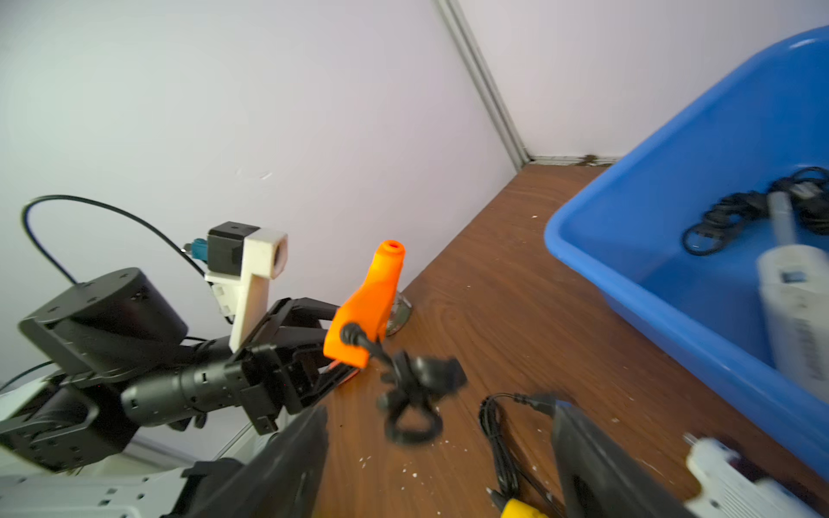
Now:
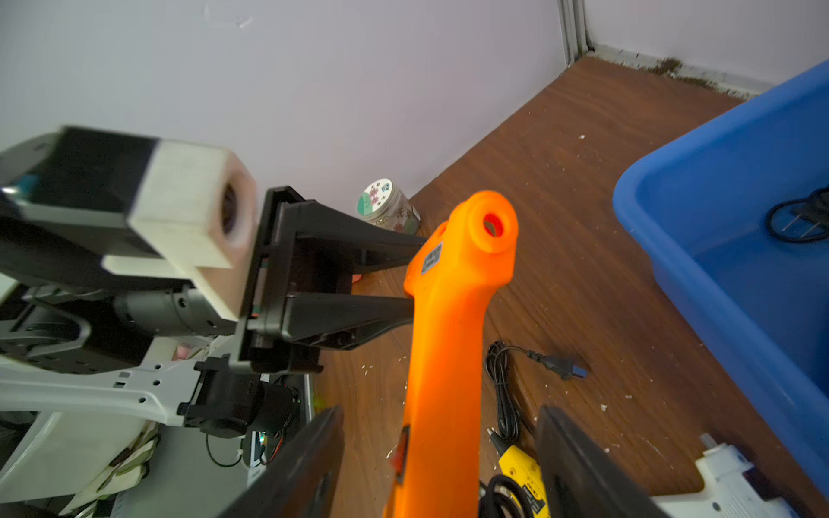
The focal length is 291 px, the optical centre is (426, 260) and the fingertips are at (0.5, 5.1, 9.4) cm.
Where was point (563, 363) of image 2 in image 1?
[546, 398]
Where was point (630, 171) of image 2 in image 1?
[554, 217]
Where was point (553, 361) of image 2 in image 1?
[537, 399]
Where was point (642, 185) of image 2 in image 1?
[568, 227]
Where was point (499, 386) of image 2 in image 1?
[493, 439]
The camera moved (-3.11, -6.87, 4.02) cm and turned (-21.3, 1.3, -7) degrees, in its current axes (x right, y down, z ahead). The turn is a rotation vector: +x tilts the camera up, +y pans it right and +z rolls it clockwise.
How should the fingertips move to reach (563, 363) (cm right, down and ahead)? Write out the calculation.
Same point in image 1: (546, 398)
Lens distortion: small
With the camera's turn undone = (546, 398) rotated by (21.3, -1.3, 7) degrees = (517, 292)
Disparity in y = 292 - 363 = -71 px
Pixels from centre = 292 - 260 = 32 px
Depth = (focal length · move down - pixels from centre · move ahead) / disparity = (291 · (-6.87) - 32 · 4.02) / (-71) = (-1999.17 - 128.64) / (-71) = -2127.81 / (-71) = 30.0 cm
Right of the camera ≈ 14.0 cm
Down from the camera ≈ 9.9 cm
Offset = (right, down, depth) - fingertips = (14.0, 9.9, 30.0) - (0.5, 5.1, 9.4) = (13.5, 4.8, 20.6) cm
Would the fingertips close on that exact spot? no
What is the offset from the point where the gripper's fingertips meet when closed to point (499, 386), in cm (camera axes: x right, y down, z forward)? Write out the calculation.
Same point in image 1: (493, 439)
Lens distortion: small
With the camera's turn undone = (493, 439) rotated by (21.3, -1.3, 7) degrees = (464, 318)
Disparity in y = 318 - 386 = -68 px
Pixels from centre = 318 - 260 = 58 px
Depth = (focal length · move down - pixels from centre · move ahead) / disparity = (291 · (-6.87) - 58 · 4.02) / (-68) = (-1999.17 - 233.16) / (-68) = -2232.33 / (-68) = 32.8 cm
Right of the camera ≈ 8.2 cm
Down from the camera ≈ 13.3 cm
Offset = (right, down, depth) - fingertips = (8.2, 13.3, 32.8) - (0.5, 5.1, 9.4) = (7.7, 8.2, 23.4) cm
Would the fingertips close on that exact spot? no
